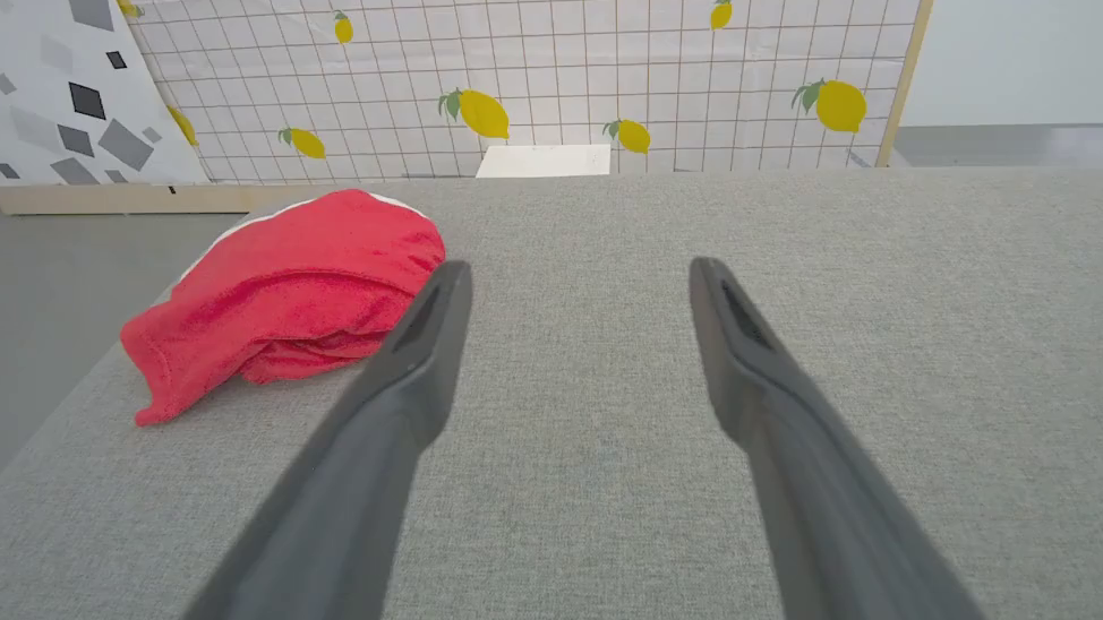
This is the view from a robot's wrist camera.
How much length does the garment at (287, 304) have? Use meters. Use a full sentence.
The actual length of the garment at (287, 304) is close to 0.176 meters.

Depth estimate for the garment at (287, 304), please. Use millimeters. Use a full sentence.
Relative to the camera, the garment at (287, 304) sits at a depth of 270 millimeters.

